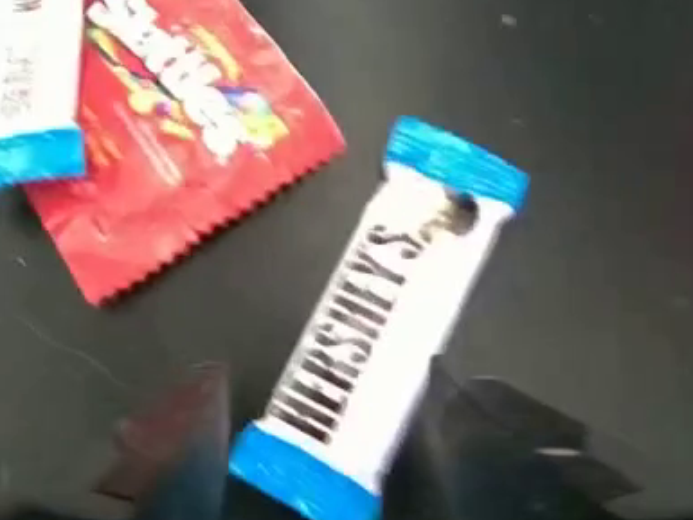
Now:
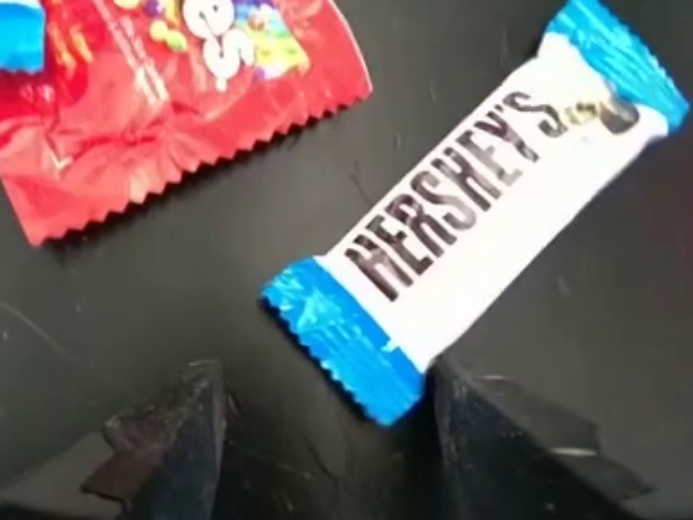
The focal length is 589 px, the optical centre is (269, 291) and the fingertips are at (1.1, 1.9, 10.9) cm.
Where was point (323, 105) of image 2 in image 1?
[305, 165]
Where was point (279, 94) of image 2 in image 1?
[269, 161]
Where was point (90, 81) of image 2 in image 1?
[121, 174]
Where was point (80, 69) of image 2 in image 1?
[112, 165]
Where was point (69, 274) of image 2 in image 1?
[122, 322]
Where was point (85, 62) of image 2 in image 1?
[116, 159]
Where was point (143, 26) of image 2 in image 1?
[155, 124]
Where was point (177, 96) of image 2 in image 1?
[187, 175]
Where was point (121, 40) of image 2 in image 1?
[140, 138]
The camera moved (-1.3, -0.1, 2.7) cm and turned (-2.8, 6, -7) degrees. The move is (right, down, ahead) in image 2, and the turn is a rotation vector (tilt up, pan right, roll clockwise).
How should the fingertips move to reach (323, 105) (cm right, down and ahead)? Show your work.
In image 1: (305, 165)
Lens distortion: small
Corrected for the turn = (305, 165) rotated by (2.8, -6, 7) degrees = (260, 137)
Shift in x = 260 - 323 = -63 px
Pixels from centre = 260 - 269 = -9 px
Depth = (focal length × move right - pixels from centre × move ahead) / shift = (589 × (-1.3) - (-9) × 2.7) / (-63) = (-765.7 - (-24.3)) / (-63) = -741.4 / (-63) = 11.8 cm
Right of the camera = (x - centre x) × depth / focal length = (323 - 269) × 11.8 / 589 = 1.1 cm
Down from the camera = (y - centre y) × depth / focal length = (105 - 291) × 11.8 / 589 = -3.7 cm
Offset = (right, down, depth) - fingertips = (1.1, -3.7, 11.8) - (1.1, 1.9, 10.9) = (0.0, -5.6, 0.9) cm
Between the fingers? no
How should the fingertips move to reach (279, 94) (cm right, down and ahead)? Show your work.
In image 1: (269, 161)
Lens distortion: small
Corrected for the turn = (269, 161) rotated by (2.8, -6, 7) degrees = (225, 127)
Shift in x = 225 - 279 = -54 px
Pixels from centre = 225 - 269 = -44 px
Depth = (focal length × move right - pixels from centre × move ahead) / shift = (589 × (-1.3) - (-44) × 2.7) / (-54) = (-765.7 - (-118.8)) / (-54) = -646.9 / (-54) = 12.0 cm
Right of the camera = (x - centre x) × depth / focal length = (279 - 269) × 12.0 / 589 = 0.2 cm
Down from the camera = (y - centre y) × depth / focal length = (94 - 291) × 12.0 / 589 = -4.0 cm
Offset = (right, down, depth) - fingertips = (0.2, -4.0, 12.0) - (1.1, 1.9, 10.9) = (-0.9, -5.9, 1.1) cm
Between the fingers? no
